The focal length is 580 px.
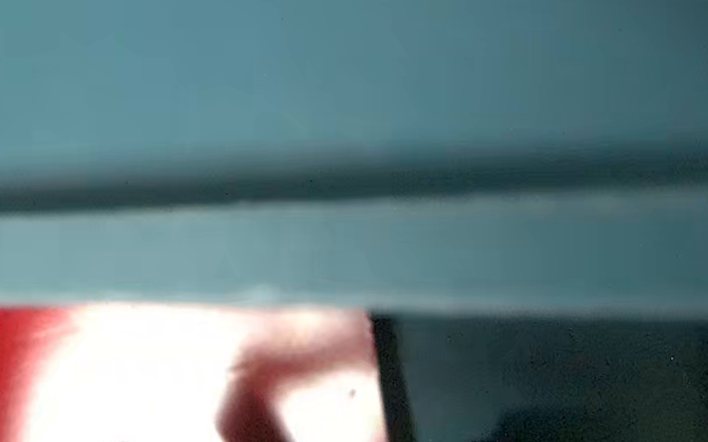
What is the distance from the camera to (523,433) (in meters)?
0.099

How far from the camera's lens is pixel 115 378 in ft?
0.356

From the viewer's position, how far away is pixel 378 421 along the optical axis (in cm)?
10.1

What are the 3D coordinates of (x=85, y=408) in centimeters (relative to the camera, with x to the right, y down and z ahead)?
(-5.2, 3.4, 11.0)

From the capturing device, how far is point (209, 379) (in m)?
0.105

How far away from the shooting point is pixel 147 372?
0.107 metres

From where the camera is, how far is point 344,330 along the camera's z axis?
10.0cm

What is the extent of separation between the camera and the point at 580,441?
0.098 metres

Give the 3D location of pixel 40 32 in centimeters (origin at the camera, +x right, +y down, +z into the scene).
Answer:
(-2.9, -1.6, 4.9)

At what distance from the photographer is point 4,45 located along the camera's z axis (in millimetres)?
50

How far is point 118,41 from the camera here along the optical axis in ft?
0.158

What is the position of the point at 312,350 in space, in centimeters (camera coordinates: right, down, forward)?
(-0.8, 2.0, 10.2)
